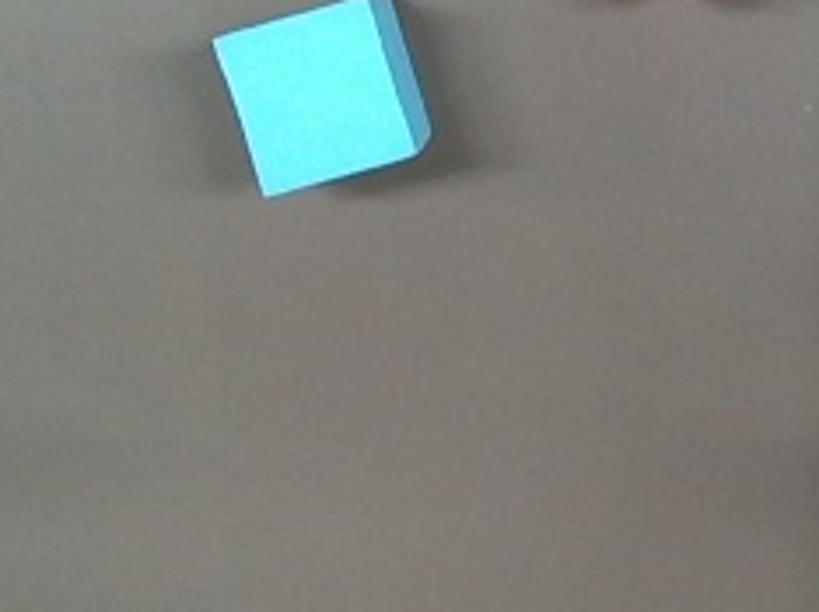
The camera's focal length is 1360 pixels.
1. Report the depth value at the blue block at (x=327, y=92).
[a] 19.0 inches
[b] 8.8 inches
[a] 19.0 inches
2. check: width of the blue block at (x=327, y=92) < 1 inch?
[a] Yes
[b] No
[b] No
